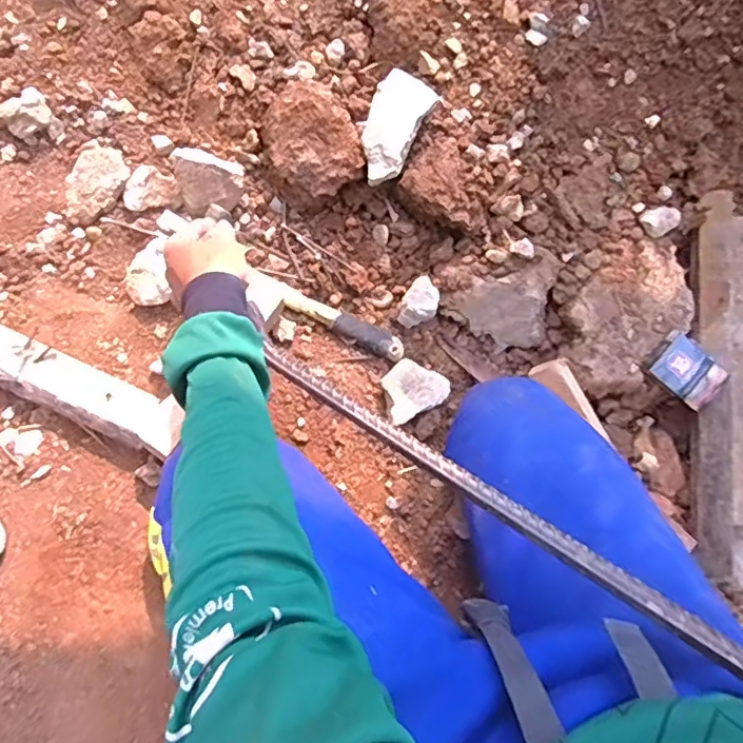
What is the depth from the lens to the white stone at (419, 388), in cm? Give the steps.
Opposite edges: (388, 416), (450, 382)
True size across the view ~ 8.4 cm
Size in pixels = sqrt((450 - 388)**2 + (416 - 382)**2) = 71 px
Focal length ~ 600 px
Depth = focal length * true size / size in pixels = 600 * 8.4 / 71 = 71.0 cm
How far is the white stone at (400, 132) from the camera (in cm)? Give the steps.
Opposite edges: (422, 81), (367, 183)
True size across the view ~ 13.3 cm
Size in pixels = sqrt((422 - 367)**2 + (183 - 81)**2) = 116 px
Depth = focal length * true size / size in pixels = 600 * 13.3 / 116 = 68.8 cm
